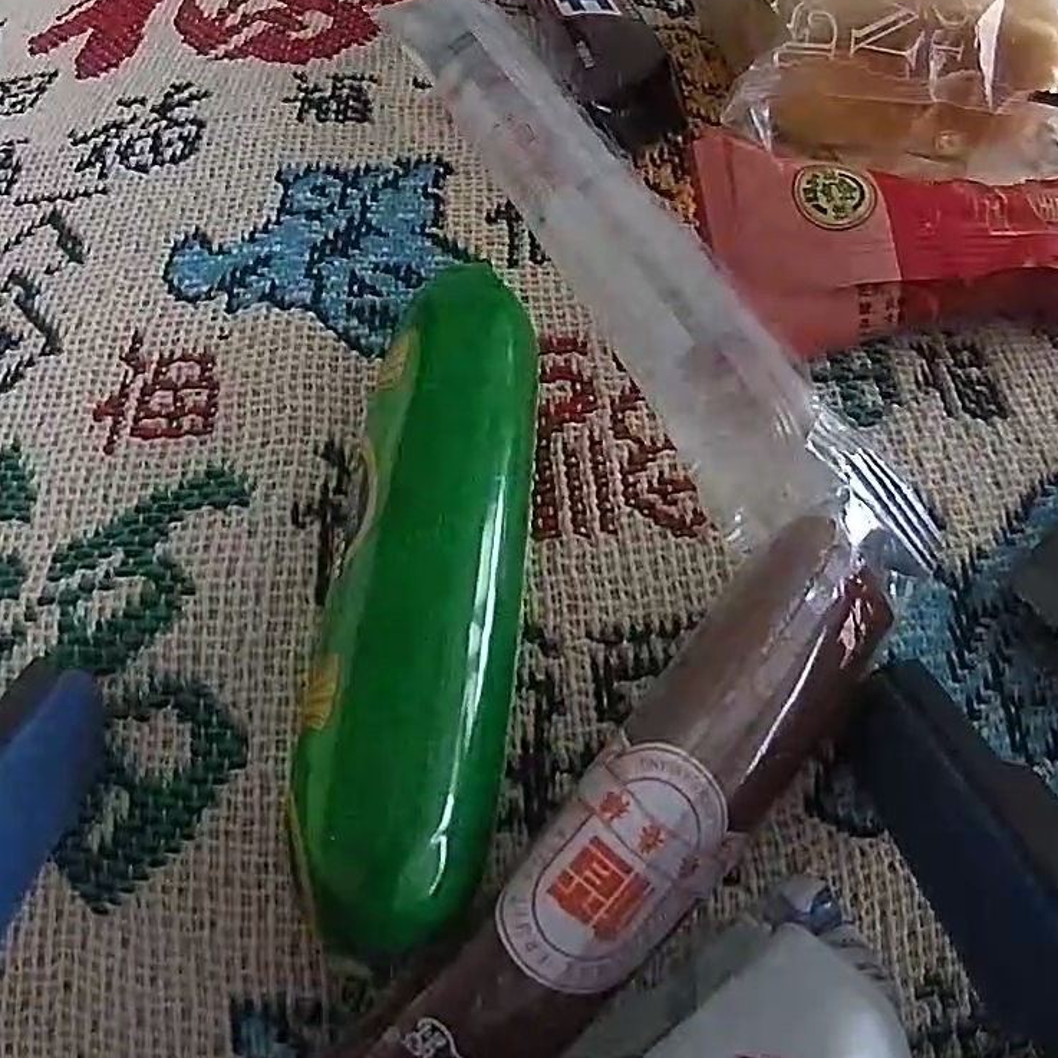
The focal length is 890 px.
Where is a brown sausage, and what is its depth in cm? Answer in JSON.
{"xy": [676, 807], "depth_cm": 8.4}
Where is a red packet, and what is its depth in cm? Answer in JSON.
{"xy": [963, 247], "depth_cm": 12.9}
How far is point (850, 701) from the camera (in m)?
0.101
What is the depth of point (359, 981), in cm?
8.8
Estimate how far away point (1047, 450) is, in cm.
13.2
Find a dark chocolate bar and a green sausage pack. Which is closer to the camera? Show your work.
Dark chocolate bar: pixel (576, 17), depth ≈ 17.7 cm
Green sausage pack: pixel (418, 620), depth ≈ 9.6 cm
Depths: 9.6 < 17.7
Closer to the camera: green sausage pack
